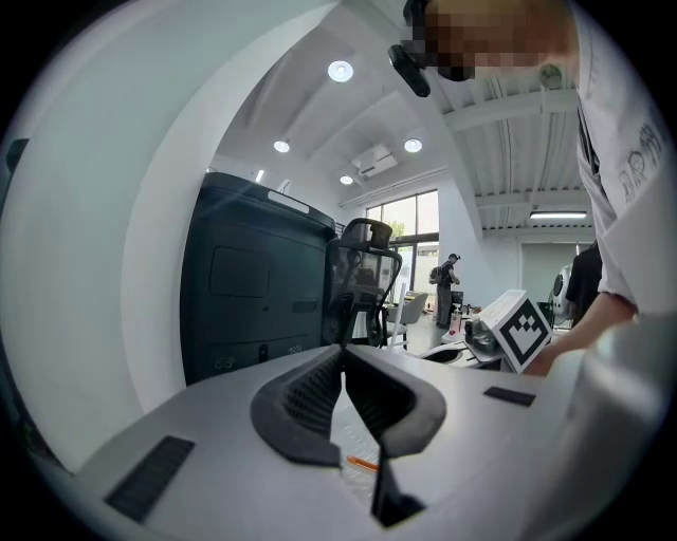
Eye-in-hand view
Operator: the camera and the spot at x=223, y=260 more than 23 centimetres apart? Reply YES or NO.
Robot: YES
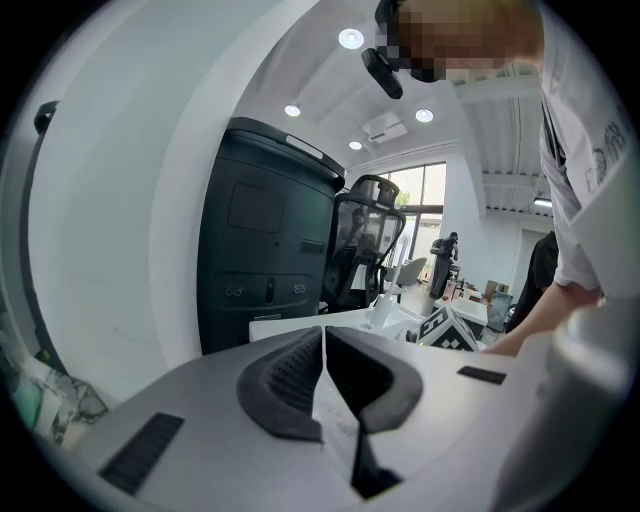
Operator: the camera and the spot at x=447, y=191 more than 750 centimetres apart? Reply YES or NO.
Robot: NO
